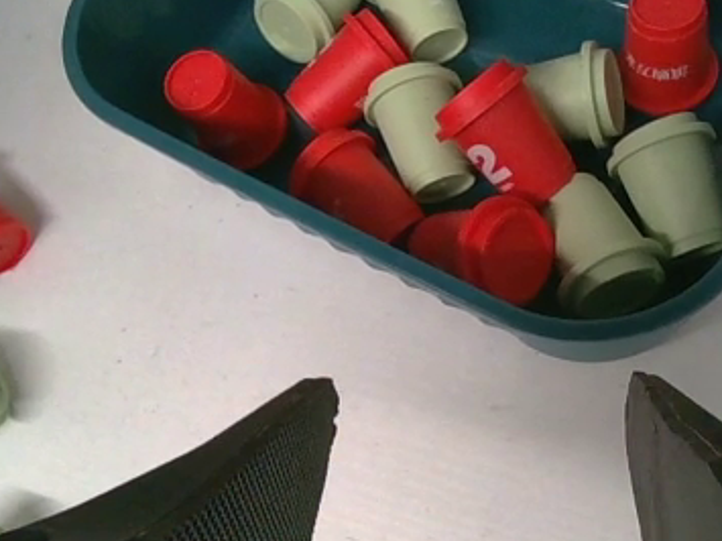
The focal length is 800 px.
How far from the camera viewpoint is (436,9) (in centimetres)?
30.0

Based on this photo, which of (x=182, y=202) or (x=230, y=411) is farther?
(x=182, y=202)

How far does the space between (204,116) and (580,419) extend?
168mm

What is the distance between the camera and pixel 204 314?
31.1 cm

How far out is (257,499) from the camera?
105 mm

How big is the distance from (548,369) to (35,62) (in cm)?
27.5

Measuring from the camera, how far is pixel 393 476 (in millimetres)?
265

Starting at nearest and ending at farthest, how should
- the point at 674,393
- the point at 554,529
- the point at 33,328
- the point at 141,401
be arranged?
1. the point at 674,393
2. the point at 554,529
3. the point at 141,401
4. the point at 33,328

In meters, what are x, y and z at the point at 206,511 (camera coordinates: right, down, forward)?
(-0.017, 0.026, 0.089)

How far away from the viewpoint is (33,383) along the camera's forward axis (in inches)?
12.66

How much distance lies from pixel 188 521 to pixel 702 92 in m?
0.250

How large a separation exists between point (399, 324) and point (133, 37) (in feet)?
0.478

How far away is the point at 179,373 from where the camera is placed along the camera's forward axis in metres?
0.304

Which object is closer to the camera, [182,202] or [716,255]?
[716,255]

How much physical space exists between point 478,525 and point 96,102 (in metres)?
0.185

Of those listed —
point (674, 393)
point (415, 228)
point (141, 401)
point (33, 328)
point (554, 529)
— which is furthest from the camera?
point (33, 328)

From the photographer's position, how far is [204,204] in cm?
33.0

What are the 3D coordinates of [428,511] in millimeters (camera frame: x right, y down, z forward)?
(22, 78, 257)

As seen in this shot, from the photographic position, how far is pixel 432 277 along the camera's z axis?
0.217 meters

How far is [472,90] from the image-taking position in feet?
0.812

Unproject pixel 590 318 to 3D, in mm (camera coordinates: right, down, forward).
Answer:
(72, 15, 244)

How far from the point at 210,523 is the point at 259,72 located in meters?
0.278

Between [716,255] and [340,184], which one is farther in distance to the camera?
[340,184]
